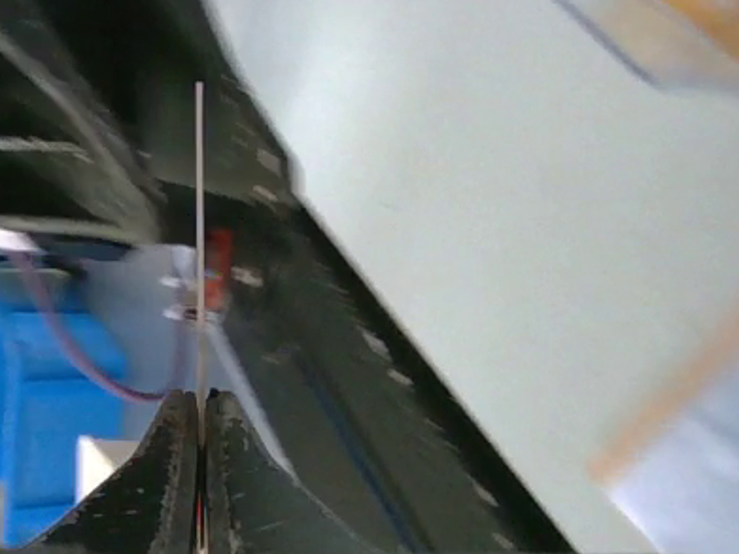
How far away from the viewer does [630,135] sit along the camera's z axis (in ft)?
1.036

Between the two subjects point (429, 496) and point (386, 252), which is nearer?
point (429, 496)

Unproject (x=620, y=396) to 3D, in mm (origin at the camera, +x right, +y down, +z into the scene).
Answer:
(88, 44, 316)

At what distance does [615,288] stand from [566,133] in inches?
2.54

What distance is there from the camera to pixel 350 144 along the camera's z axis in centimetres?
45.9

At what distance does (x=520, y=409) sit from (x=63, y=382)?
1.641 ft

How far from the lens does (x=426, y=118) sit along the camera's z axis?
40.7 cm

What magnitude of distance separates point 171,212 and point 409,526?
26.2cm

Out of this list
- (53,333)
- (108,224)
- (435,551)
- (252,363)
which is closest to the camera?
(108,224)

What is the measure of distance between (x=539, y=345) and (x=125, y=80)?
0.197m

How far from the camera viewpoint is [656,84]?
1.010 feet

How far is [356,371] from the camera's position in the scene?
0.448m

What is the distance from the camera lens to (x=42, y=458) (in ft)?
2.351

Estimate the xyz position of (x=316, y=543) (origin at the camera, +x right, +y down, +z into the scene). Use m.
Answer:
(-0.005, 0.026, 0.078)

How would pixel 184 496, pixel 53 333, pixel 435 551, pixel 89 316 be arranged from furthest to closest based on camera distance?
pixel 89 316 → pixel 53 333 → pixel 435 551 → pixel 184 496

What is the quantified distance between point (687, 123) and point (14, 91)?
0.219m

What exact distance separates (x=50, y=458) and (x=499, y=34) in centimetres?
56.8

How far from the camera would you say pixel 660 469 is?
11.88 inches

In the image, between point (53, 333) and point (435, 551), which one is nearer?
point (435, 551)

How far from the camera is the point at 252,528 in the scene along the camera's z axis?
0.265 ft

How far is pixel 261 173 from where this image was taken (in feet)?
0.762

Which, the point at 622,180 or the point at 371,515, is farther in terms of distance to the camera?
the point at 371,515

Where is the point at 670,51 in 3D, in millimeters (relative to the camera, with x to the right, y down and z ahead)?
(99, -76, 304)
